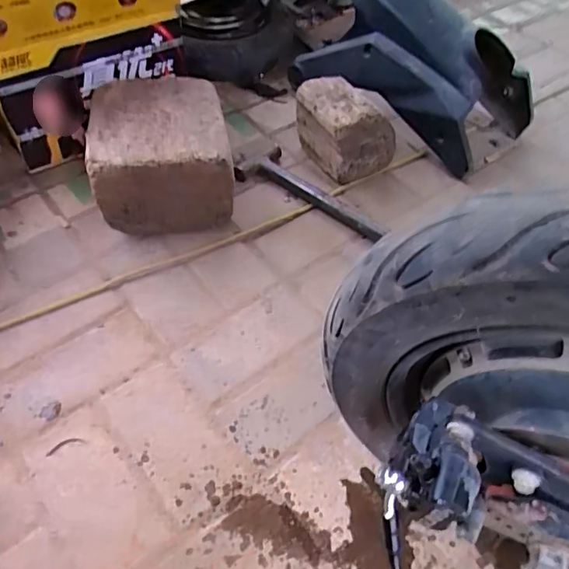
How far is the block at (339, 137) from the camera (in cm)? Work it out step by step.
Edge pixels: (341, 77), (341, 184)
Real span ~ 17.9 cm
Span in the image = 184 - 77 = 107 px
Focal length ~ 500 px
Depth = focal length * real span / span in the image = 500 * 17.9 / 107 = 83.6 cm
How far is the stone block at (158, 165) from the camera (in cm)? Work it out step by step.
Edge pixels: (158, 78), (158, 234)
Real span ~ 23.7 cm
Span in the image = 234 - 78 = 156 px
Depth = focal length * real span / span in the image = 500 * 23.7 / 156 = 76.0 cm
